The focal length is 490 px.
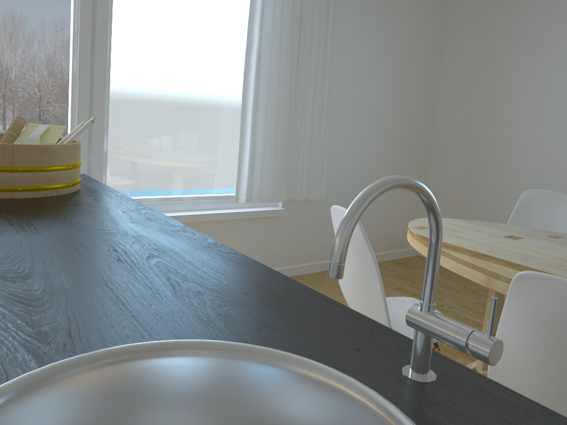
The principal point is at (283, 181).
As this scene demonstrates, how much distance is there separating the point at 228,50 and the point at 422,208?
2460 mm

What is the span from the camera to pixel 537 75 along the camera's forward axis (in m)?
3.80

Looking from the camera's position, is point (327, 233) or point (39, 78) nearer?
point (39, 78)

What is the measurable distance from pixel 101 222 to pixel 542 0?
3.90 metres

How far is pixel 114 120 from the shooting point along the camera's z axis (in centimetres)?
289

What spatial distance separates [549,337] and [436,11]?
3757 millimetres

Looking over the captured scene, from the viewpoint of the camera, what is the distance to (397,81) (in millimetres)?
4174

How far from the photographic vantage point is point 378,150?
416 cm

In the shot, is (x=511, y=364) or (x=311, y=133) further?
(x=311, y=133)

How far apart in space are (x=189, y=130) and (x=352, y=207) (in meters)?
2.87

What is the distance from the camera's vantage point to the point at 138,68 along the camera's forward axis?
293 cm

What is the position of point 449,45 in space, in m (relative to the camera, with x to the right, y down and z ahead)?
(1.50, -1.23, 4.42)

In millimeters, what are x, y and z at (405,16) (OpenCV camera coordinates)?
(1018, -1385, 4104)

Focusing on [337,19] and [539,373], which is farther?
[337,19]

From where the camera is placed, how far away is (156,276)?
0.75m

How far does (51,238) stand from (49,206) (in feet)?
0.97

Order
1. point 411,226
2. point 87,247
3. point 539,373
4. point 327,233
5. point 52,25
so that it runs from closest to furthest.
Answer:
point 87,247 → point 539,373 → point 411,226 → point 52,25 → point 327,233

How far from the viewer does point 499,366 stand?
1.33 m

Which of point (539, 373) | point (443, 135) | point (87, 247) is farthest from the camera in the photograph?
point (443, 135)

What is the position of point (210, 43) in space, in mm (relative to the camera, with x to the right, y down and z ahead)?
(-476, -894, 3183)

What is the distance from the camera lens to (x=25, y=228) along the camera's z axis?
38.1 inches

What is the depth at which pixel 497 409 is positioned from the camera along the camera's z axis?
0.47 metres

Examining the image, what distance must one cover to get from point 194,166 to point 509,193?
2550 millimetres
